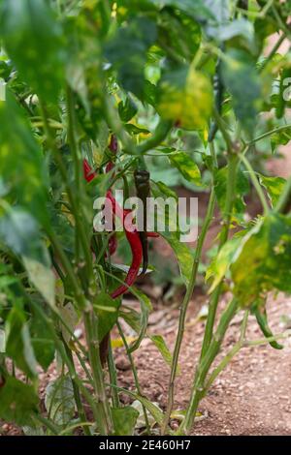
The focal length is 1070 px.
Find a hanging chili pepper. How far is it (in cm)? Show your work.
Location: (144, 197)
Edge pixels: (143, 169), (145, 272)
Span in pixels = √((145 - 143)² + (272 - 169)²) = 103 px
True span ≈ 12.1 cm
Distance = focal length · true span / span in pixels = 1070 · 12.1 / 103 = 125.7 cm
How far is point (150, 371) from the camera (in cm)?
177.5
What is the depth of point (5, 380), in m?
1.202
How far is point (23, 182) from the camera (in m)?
1.002
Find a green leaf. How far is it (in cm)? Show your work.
Location: (174, 234)
Edge pixels: (154, 184), (189, 279)
Span in pixels = √((189 - 154)² + (279 - 184)²) = 101 px
True span ≈ 13.1 cm
Distance = focal length · true span / span in pixels = 1070 · 13.1 / 101 = 138.8 cm
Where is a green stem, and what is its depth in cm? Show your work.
Location: (185, 307)
Edge pixels: (162, 433), (212, 185)
Span in pixels = √((212 - 162)² + (433 - 185)²) = 253 px
True span ≈ 31.4 cm
Distance = focal length · true span / span in pixels = 1070 · 31.4 / 253 = 132.8 cm
